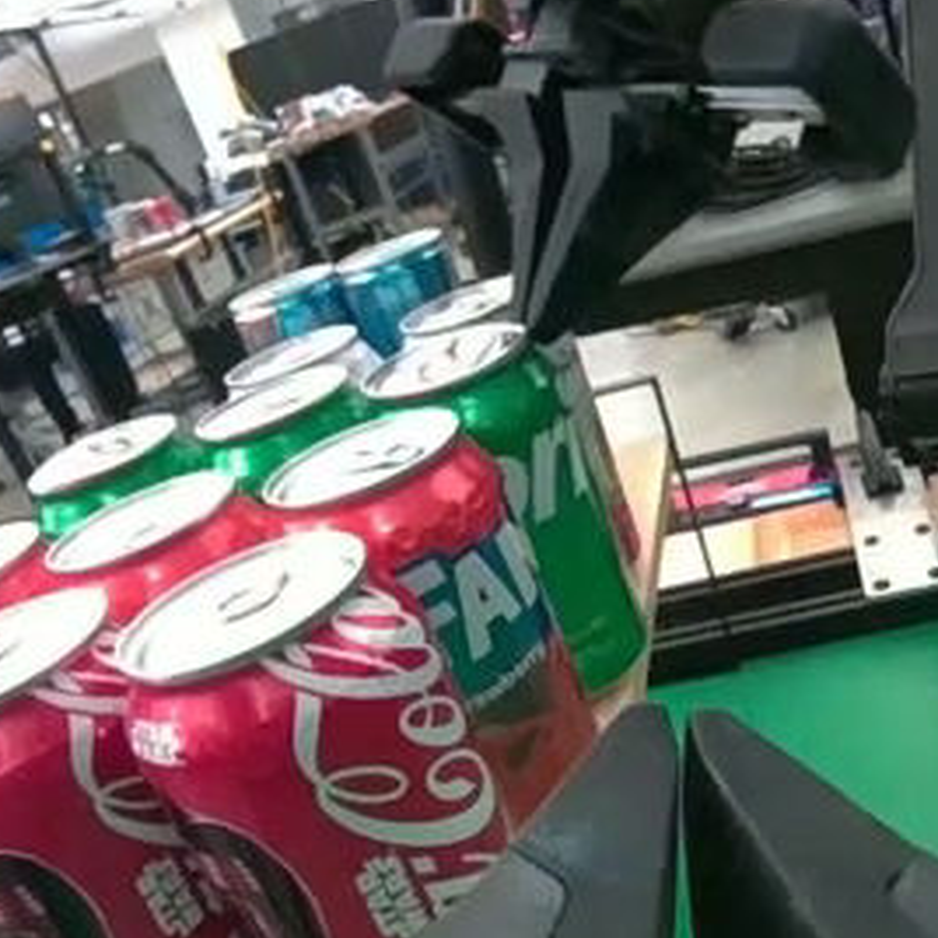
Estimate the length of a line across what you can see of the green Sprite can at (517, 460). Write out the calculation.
True span ~ 12.1 cm
Endpoints: (428, 340), (647, 635)
Apparent span = sqrt((647 - 428)**2 + (635 - 340)**2) = 367 px
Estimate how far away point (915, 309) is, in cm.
56.5
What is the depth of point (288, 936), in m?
0.227
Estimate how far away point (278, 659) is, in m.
0.208
